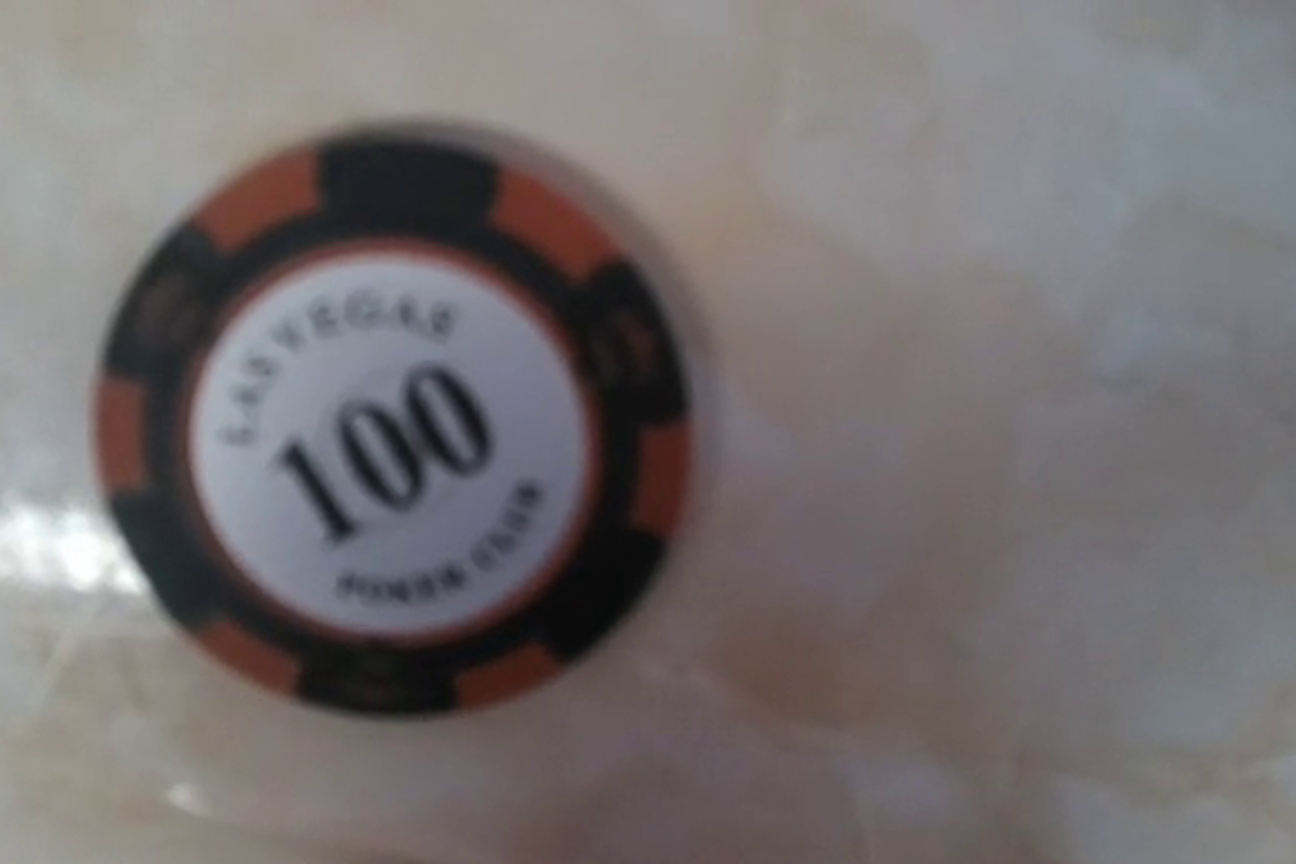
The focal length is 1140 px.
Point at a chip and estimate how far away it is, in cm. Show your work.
Location: (397, 446)
Endpoints: (242, 178), (550, 678)
Size in pixels = √((550 - 242)² + (678 - 178)²) = 587 px
Physical size ≈ 4.0 cm
Distance from the camera = focal length × physical size / size in pixels = 1140 × 4.0 / 587 = 7.8 cm
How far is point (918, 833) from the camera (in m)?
0.092
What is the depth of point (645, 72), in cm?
6.9
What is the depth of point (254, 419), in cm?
7.6
